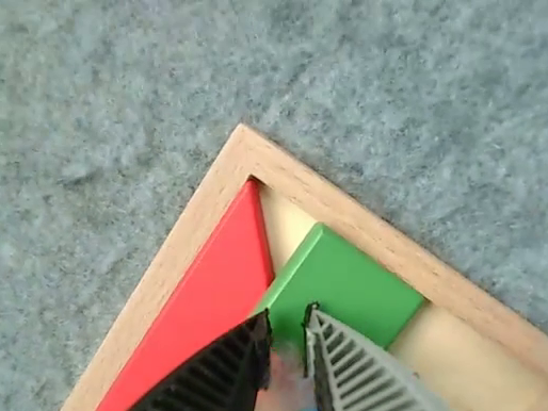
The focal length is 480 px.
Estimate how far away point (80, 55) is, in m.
0.135
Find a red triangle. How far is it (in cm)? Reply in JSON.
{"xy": [228, 277], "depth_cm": 13.2}
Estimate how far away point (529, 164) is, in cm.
12.4
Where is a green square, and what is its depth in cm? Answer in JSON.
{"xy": [328, 272], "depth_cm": 12.8}
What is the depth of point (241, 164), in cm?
12.6
